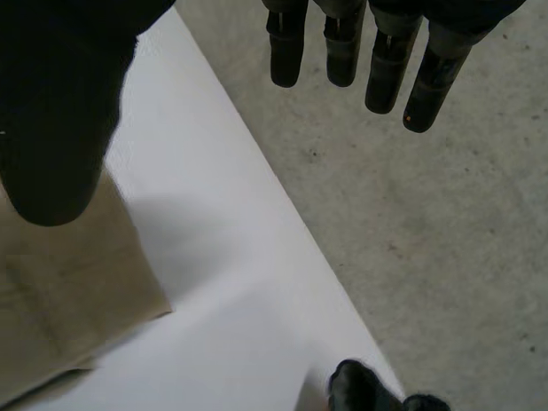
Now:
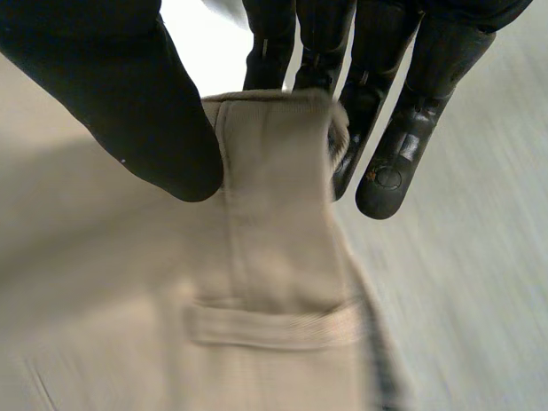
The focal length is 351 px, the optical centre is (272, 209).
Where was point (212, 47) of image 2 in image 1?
out of view
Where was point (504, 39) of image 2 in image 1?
out of view
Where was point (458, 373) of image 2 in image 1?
[394, 218]
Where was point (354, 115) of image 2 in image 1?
moved
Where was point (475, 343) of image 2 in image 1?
[404, 186]
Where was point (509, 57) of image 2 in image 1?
out of view
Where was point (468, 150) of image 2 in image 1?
out of view
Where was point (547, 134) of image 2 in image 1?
out of view
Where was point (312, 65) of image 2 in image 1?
moved
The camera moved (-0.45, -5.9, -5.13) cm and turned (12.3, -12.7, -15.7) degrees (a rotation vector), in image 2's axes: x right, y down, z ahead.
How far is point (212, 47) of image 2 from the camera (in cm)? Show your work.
Same point in image 1: out of view, so can't triangulate
Estimated depth ≈ 52.2 cm
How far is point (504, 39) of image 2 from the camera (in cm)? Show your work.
Same point in image 1: out of view, so can't triangulate
Estimated depth ≈ 58.4 cm
